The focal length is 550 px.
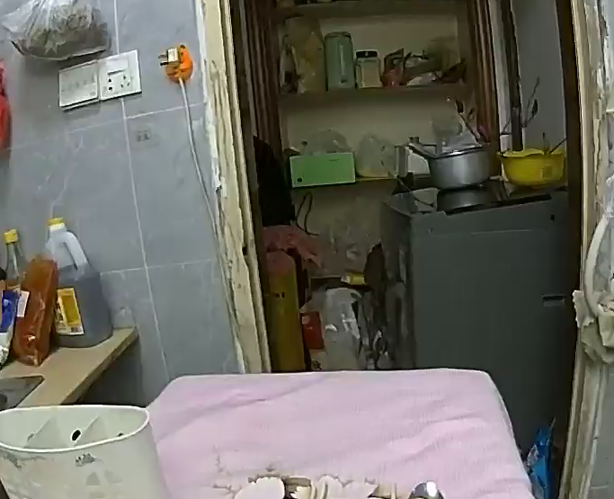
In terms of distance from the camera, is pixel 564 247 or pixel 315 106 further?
pixel 315 106

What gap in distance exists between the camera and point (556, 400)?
144.8 centimetres

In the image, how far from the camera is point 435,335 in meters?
1.405

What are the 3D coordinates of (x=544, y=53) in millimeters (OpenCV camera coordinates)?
(731, -662, 1582)

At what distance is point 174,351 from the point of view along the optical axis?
108.1 centimetres

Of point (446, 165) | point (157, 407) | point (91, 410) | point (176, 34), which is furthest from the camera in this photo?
point (446, 165)

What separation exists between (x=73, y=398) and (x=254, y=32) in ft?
5.778

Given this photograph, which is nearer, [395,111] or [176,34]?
[176,34]

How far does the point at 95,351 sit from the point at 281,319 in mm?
1012

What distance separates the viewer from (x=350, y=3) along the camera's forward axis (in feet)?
6.946

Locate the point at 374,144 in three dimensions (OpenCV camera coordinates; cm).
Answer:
(27.4, -44.6, 228.2)

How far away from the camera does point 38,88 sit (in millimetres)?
991

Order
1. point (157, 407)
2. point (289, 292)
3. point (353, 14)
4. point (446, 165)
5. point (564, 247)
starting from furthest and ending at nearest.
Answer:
point (353, 14) → point (289, 292) → point (446, 165) → point (564, 247) → point (157, 407)

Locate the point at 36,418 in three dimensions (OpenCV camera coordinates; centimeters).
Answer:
(-26.6, 15.1, 47.4)

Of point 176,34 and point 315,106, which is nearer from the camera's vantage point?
point 176,34

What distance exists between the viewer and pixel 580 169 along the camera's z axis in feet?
3.299

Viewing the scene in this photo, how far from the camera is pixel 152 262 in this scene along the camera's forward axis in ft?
3.438

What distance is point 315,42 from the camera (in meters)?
2.191

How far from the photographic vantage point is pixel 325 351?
196.2cm

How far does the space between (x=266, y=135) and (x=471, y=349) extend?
1221mm

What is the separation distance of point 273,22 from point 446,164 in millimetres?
1008

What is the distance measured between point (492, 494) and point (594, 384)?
2.300 ft

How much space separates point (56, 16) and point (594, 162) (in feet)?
3.380
